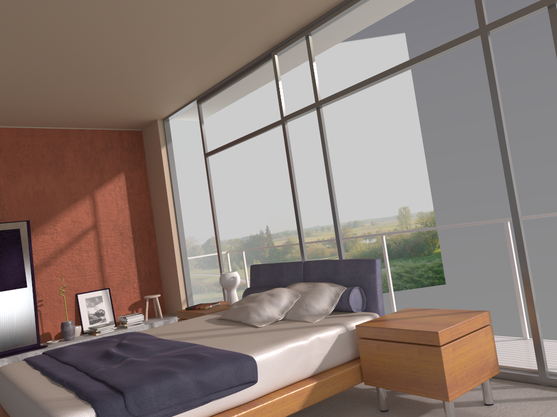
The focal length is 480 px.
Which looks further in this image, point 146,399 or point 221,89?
point 221,89

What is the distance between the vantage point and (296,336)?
306 centimetres

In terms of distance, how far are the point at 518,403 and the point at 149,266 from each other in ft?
18.3

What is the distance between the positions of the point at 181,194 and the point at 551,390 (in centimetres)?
2212

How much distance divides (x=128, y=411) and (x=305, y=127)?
22.5m

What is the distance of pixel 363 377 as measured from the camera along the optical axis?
3.13m

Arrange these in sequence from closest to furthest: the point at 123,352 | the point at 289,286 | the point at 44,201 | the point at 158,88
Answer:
1. the point at 123,352
2. the point at 289,286
3. the point at 158,88
4. the point at 44,201

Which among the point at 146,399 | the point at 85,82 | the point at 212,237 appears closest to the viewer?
the point at 146,399

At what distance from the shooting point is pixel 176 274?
22.9ft

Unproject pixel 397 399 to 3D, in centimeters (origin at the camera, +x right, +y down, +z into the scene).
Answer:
(81, 130, 328)

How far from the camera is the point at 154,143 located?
7.23 meters

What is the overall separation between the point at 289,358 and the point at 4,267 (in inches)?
174

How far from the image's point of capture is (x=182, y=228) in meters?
7.07

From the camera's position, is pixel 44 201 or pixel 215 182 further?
pixel 215 182

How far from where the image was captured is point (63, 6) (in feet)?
11.9

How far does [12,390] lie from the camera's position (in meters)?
2.86

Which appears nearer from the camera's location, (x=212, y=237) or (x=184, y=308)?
(x=184, y=308)

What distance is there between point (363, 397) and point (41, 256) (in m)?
4.87

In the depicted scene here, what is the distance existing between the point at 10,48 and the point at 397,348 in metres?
3.98

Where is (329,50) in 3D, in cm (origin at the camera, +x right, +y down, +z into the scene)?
(256, -795, 2426)

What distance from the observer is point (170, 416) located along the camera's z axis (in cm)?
241

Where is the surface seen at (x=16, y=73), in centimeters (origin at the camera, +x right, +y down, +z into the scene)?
(-257, -133, 473)

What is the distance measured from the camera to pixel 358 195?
78.3 ft
